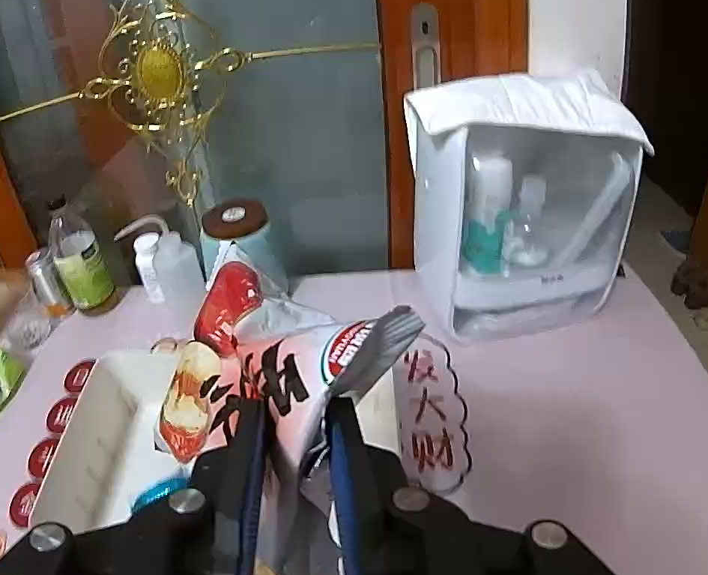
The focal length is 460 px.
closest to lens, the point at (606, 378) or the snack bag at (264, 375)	snack bag at (264, 375)
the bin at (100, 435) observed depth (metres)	0.40
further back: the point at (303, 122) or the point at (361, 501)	point at (303, 122)
